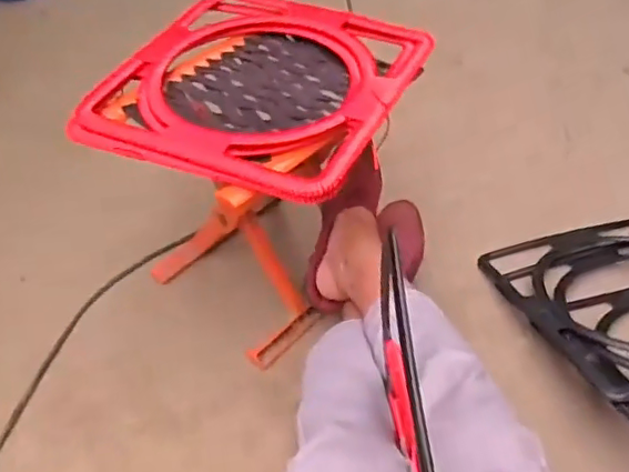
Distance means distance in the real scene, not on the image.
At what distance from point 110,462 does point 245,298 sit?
0.933 ft

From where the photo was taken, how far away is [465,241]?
1017mm

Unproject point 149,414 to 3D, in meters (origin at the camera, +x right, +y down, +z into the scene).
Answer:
(-0.221, 0.239, 0.843)

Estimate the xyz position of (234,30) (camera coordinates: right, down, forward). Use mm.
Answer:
(-110, -284, 864)

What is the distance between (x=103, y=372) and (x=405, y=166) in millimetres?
669

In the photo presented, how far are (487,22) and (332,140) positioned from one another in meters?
0.94

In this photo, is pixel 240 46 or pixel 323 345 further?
pixel 240 46

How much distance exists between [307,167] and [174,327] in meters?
0.38

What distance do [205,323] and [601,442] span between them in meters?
0.54

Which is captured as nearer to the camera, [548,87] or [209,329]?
[209,329]

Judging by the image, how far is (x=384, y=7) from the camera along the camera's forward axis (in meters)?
1.63

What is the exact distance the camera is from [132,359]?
897 millimetres

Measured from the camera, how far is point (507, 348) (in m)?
0.89

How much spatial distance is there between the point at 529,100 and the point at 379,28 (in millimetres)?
647

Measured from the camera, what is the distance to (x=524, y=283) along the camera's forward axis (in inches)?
36.51

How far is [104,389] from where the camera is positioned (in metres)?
0.87

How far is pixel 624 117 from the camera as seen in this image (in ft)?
4.04

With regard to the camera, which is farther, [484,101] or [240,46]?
[484,101]

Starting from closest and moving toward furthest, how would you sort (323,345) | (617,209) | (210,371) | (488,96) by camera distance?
(323,345), (210,371), (617,209), (488,96)

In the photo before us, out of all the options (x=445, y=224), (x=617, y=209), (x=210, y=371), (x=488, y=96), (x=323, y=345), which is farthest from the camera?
(x=488, y=96)

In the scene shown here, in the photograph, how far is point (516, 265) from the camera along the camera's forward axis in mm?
955

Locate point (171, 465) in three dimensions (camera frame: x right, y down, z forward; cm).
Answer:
(-18.1, 28.9, 79.8)

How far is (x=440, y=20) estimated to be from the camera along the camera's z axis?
1.54 metres
